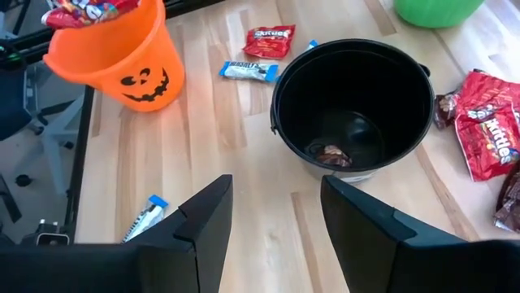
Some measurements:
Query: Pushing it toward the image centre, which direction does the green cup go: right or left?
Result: Left.
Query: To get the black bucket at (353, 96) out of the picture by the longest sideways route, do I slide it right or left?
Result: Left.
